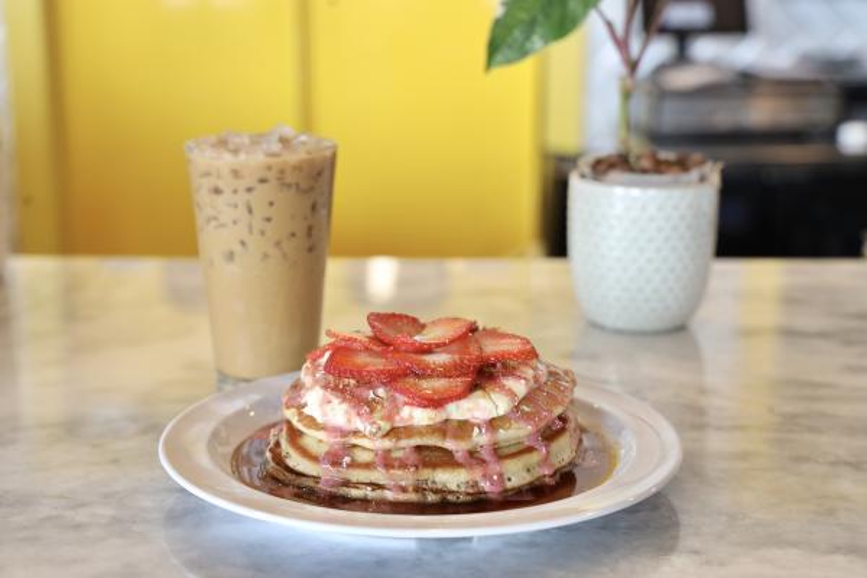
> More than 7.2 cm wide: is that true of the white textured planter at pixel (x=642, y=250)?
yes
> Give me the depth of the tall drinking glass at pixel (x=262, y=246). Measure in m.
1.146
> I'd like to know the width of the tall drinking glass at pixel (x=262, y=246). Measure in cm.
7.9
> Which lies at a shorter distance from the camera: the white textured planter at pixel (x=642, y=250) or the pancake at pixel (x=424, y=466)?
pancake
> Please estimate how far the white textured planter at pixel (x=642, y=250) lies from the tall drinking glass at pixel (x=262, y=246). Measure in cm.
29.4
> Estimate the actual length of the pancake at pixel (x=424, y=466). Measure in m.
0.155
